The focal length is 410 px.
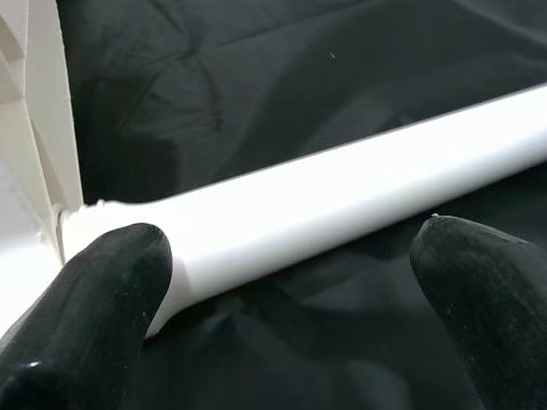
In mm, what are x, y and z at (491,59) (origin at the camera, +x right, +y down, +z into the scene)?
(139, -93, 268)

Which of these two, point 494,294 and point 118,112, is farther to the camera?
point 118,112

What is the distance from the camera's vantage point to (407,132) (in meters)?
0.156

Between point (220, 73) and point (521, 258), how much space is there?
0.825 feet

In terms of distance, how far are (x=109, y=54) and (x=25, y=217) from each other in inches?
10.52

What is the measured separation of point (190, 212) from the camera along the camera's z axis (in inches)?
5.03

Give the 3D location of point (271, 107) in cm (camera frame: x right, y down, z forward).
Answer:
(-0.1, -5.8, 24.6)

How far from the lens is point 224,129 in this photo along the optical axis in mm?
233

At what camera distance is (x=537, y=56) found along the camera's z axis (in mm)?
267

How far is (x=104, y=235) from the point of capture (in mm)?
83

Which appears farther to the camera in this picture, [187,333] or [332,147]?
[332,147]

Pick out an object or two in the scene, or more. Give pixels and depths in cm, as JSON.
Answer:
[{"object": "leg", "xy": [357, 190], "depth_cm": 13.6}]

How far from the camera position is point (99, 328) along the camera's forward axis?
6.2 cm

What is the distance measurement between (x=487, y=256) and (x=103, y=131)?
8.79 inches

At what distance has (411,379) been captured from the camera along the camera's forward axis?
11.9 cm

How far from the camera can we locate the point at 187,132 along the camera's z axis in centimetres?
23.4

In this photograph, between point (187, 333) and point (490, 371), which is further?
point (187, 333)

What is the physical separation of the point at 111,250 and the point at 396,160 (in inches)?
4.11
